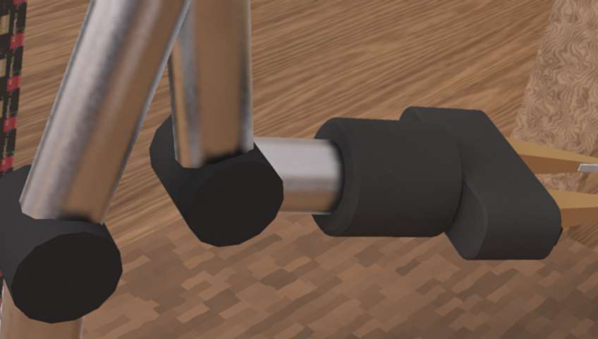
Is pixel x=288, y=135 less than 200 centimeters out from the lens?
Answer: no
Quick check: how far is pixel x=288, y=135 from pixel x=2, y=311? In centimetres, please. Tell me briefly.
Answer: About 206.5 centimeters, straight-line.
closest to cam between pixel x=116, y=229 and pixel x=3, y=293? Answer in a sentence.
Answer: Pixel x=3, y=293 is in front.
which one closer to camera, pixel x=273, y=101 or pixel x=2, y=311? Tell me briefly.
Answer: Pixel x=2, y=311.
